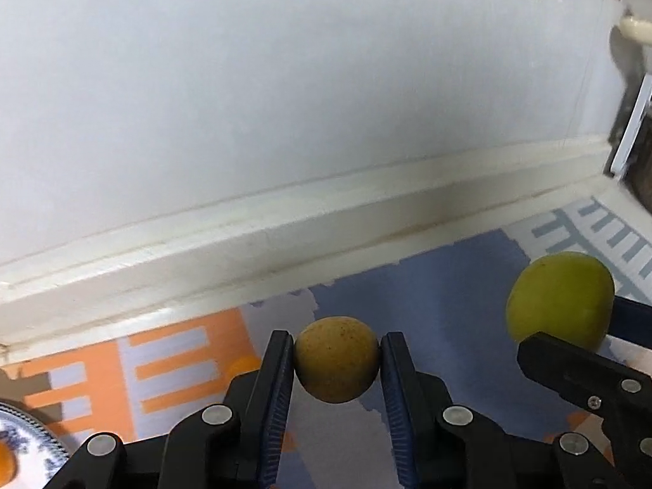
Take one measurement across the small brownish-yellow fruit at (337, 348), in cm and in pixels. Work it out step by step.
Physical size ≈ 2.7 cm
Edges: (337, 316), (337, 403)
Size in the image = 403 - 316 = 87 px
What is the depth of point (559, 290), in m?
0.129
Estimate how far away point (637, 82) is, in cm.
39.5
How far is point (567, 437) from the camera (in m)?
0.065
